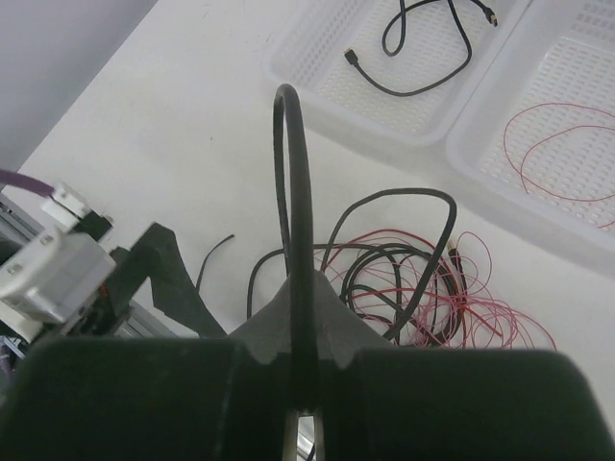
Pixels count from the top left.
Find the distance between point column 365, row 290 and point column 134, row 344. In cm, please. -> 47.2 cm.
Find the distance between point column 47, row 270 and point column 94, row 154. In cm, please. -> 55.0 cm.
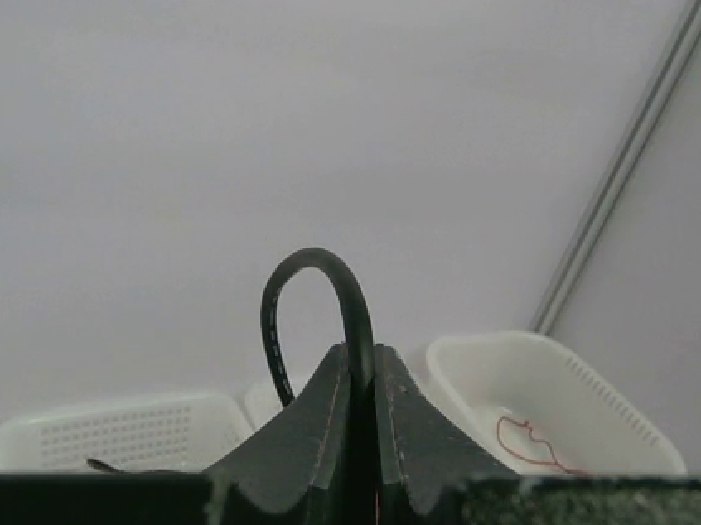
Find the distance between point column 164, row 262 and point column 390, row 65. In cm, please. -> 30.9 cm.
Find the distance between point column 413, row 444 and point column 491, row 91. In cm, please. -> 72.7 cm.
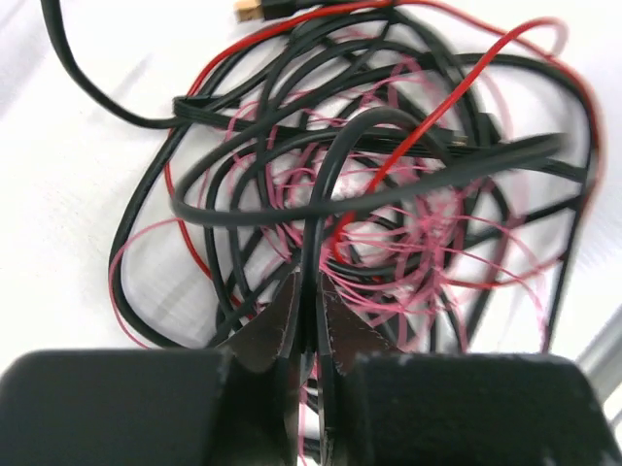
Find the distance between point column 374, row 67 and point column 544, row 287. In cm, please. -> 17.6 cm.
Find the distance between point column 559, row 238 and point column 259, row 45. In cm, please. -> 22.1 cm.
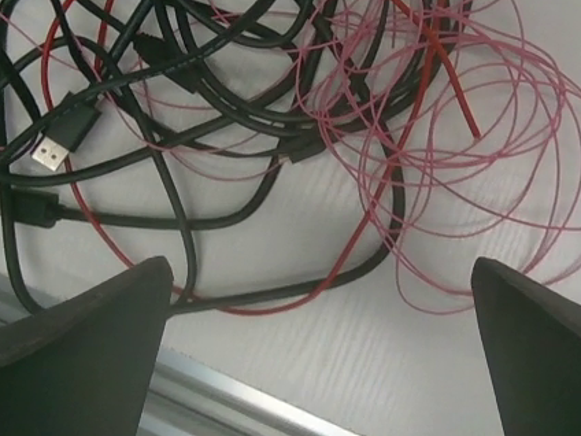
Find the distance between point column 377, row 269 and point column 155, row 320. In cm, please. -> 16.4 cm.
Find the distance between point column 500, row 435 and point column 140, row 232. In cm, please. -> 22.6 cm.
